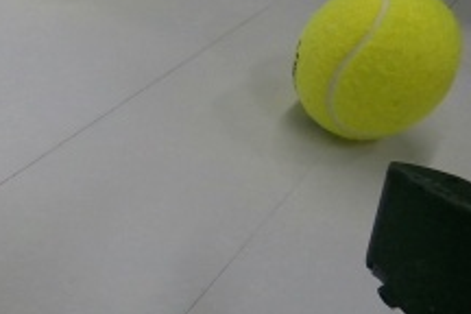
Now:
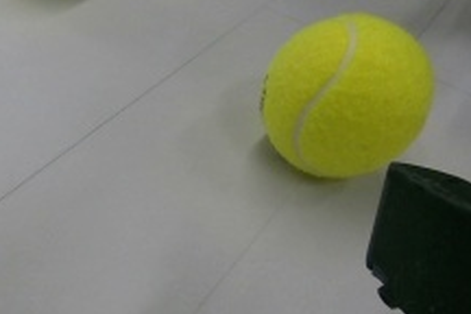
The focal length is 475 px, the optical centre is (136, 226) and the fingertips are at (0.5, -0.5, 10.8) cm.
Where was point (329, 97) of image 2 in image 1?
[363, 53]
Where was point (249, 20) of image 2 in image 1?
[273, 6]
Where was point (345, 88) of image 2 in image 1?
[379, 44]
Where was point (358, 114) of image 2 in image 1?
[391, 68]
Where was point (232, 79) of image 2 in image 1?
[259, 56]
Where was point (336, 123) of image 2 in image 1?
[370, 78]
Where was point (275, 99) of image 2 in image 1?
[309, 60]
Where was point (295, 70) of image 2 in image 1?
[329, 31]
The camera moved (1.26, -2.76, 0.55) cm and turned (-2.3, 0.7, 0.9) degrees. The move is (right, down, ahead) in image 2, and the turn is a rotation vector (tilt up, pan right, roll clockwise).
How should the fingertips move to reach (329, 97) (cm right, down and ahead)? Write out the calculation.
In image 1: (363, 53)
Lens distortion: small
Without the rotation = (363, 53) rotated by (2.3, -0.7, -0.9) degrees = (357, 29)
Disparity in y = 29 - 97 = -68 px
Pixels from centre = 29 - 226 = -197 px
Depth = (focal length · move down - pixels from centre · move ahead) / disparity = (475 · (-2.76) - (-197) · 0.55) / (-68) = (-1311 - (-108.35)) / (-68) = -1202.65 / (-68) = 17.7 cm
Right of the camera = (x - centre x) · depth / focal length = (329 - 136) · 17.7 / 475 = 7.2 cm
Down from the camera = (y - centre y) · depth / focal length = (97 - 226) · 17.7 / 475 = -4.8 cm
Offset = (right, down, depth) - fingertips = (7.2, -4.8, 17.7) - (0.5, -0.5, 10.8) = (6.7, -4.3, 6.9) cm
Would closing now pinch that exact spot? no
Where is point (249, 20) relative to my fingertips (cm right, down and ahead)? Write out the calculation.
In image 1: (273, 6)
Lens distortion: small
Without the rotation = (273, 6) rotated by (2.3, -0.7, -0.9) degrees = (266, -19)
Disparity in y = -19 - 20 = -39 px
Pixels from centre = -19 - 226 = -245 px
Depth = (focal length · move down - pixels from centre · move ahead) / disparity = (475 · (-2.76) - (-245) · 0.55) / (-39) = (-1311 - (-134.75)) / (-39) = -1176.25 / (-39) = 30.2 cm
Right of the camera ≈ 7.2 cm
Down from the camera ≈ -13.3 cm
Offset = (right, down, depth) - fingertips = (7.2, -13.3, 30.2) - (0.5, -0.5, 10.8) = (6.7, -12.8, 19.4) cm
Would closing now pinch that exact spot? no
